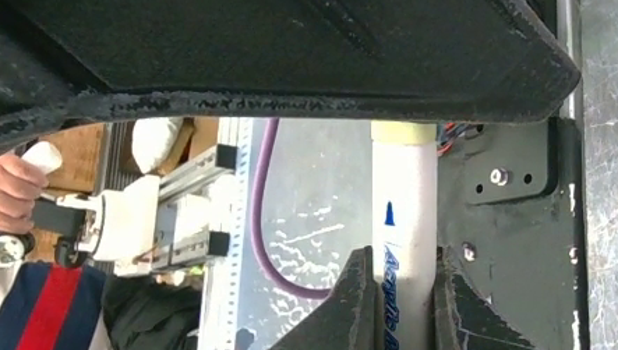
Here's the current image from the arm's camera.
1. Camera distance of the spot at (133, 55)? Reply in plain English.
Its depth is about 9.4 cm.
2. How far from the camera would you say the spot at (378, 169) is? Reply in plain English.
About 11.3 cm from the camera.
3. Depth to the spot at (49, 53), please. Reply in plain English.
About 9.1 cm.
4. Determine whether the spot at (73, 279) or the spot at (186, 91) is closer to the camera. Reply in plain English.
The spot at (186, 91) is in front.
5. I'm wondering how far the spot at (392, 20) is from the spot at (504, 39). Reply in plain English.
It comes to 2.1 cm.
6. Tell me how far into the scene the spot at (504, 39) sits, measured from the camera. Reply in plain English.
The camera is 10.3 cm from the spot at (504, 39).
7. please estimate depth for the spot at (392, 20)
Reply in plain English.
I'd say 9.9 cm.
